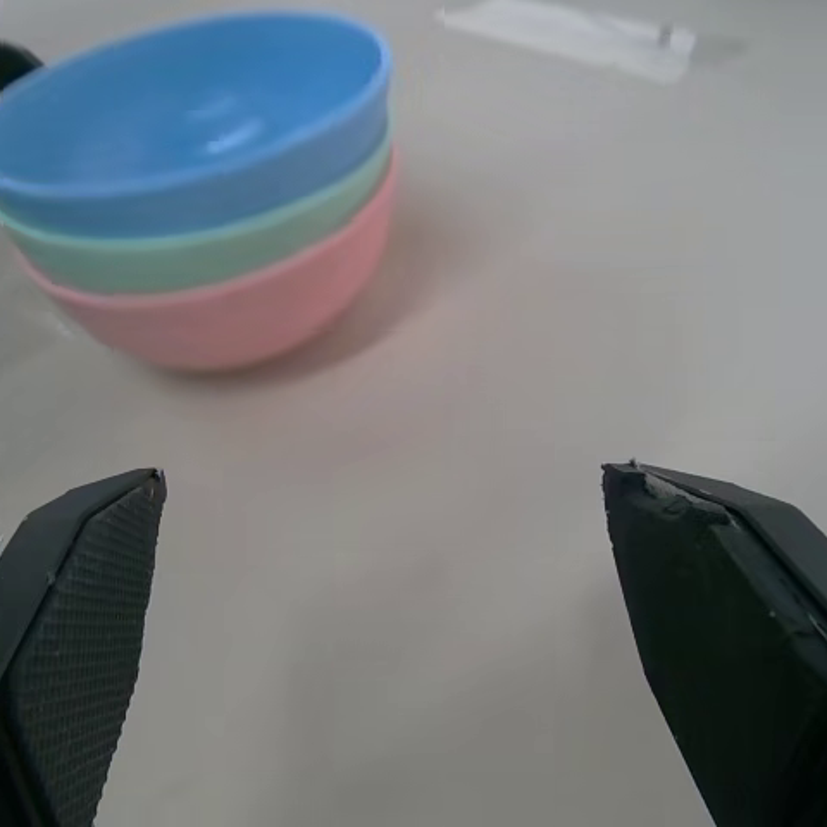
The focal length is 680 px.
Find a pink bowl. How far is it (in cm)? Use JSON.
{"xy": [235, 312], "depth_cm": 21.7}
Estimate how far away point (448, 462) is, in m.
0.214
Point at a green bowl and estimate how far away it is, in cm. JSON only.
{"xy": [197, 242], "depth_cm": 19.5}
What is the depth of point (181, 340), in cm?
22.7
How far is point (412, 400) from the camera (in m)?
0.234
